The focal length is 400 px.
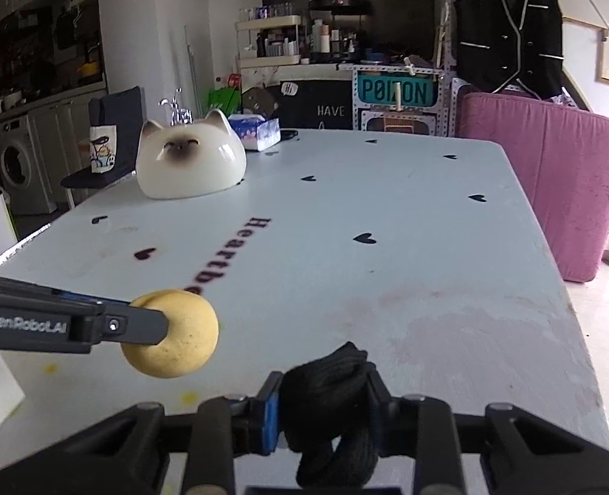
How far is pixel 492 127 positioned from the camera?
1.426 metres

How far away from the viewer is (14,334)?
0.331ft

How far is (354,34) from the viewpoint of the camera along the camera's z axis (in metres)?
1.724

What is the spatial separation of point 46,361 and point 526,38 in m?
1.790

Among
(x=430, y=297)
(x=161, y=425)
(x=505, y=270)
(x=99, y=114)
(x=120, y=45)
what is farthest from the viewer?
(x=120, y=45)

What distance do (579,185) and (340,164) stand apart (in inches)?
50.87

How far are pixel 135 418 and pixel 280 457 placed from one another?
0.154m

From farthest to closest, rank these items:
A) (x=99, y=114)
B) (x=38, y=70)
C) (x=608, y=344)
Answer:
1. (x=38, y=70)
2. (x=99, y=114)
3. (x=608, y=344)

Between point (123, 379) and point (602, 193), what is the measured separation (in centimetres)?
179.3

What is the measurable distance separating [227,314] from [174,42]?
213.0cm

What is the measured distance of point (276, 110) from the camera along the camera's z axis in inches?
77.13

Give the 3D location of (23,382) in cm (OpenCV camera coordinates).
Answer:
(-23.9, 10.6, 26.1)

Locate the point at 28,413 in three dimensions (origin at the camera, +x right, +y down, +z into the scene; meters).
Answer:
(-0.214, 0.120, 0.233)

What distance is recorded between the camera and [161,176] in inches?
22.44

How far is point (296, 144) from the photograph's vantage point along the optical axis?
812 millimetres

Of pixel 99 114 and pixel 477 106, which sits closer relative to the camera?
pixel 477 106

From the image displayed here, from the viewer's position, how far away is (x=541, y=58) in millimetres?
1306

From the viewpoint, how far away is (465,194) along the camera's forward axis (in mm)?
542

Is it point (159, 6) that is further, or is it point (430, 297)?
point (159, 6)

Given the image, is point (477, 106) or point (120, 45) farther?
point (120, 45)

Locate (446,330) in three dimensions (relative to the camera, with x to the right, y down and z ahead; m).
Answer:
(0.112, 0.064, 0.297)

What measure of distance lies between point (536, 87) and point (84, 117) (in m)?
2.498

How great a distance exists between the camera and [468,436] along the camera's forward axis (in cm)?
8.0
